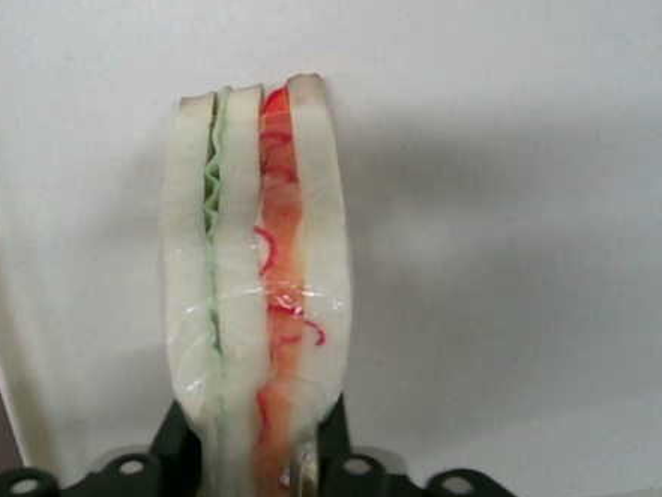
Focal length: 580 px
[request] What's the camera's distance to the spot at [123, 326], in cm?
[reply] about 21.0 centimetres
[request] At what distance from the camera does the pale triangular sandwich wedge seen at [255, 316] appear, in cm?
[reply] about 13.6 centimetres
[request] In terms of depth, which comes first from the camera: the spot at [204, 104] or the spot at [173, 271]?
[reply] the spot at [173, 271]
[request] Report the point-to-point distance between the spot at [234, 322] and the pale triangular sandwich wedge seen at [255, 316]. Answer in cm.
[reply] about 0.5 centimetres
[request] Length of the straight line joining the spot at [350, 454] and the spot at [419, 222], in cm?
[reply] about 10.2 centimetres
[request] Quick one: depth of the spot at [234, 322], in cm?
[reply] about 13.5 centimetres
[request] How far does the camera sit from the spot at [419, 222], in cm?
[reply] about 20.7 centimetres
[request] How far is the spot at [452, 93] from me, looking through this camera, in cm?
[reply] about 19.5 centimetres
